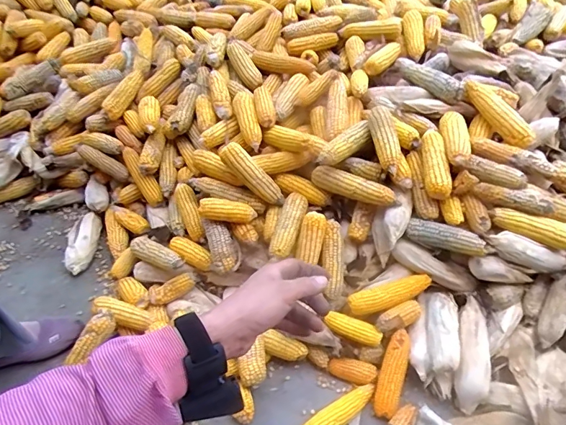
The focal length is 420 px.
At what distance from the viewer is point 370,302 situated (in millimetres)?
872

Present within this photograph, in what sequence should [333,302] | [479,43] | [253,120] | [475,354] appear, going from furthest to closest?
[479,43], [253,120], [333,302], [475,354]

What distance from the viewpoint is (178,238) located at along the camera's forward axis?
1015 mm

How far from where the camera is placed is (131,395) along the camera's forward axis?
325 millimetres

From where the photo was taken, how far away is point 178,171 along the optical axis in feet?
3.62

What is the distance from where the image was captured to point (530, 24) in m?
1.36

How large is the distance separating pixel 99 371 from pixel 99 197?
3.130ft

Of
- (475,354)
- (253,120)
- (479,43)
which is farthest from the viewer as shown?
(479,43)

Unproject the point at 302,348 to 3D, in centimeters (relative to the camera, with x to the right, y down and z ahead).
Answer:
(4.0, 28.5, 87.9)

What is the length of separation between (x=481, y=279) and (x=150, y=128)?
0.90 metres

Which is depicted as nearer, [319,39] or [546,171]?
[546,171]

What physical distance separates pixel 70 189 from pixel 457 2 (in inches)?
53.63

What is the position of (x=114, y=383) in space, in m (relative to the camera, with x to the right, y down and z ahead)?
(-0.130, 0.133, 0.325)

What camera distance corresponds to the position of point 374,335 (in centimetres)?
87.2

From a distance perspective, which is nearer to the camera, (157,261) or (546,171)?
(546,171)

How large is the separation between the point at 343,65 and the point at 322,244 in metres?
0.59

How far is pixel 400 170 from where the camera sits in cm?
88.2

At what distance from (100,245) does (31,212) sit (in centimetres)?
33.9

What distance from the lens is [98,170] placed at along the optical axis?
1.22m

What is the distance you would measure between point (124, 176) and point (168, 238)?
23.7 cm

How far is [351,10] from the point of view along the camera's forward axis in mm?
1310

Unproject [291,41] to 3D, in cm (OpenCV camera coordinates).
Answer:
(2.6, -52.7, 129.1)

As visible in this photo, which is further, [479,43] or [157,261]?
[479,43]
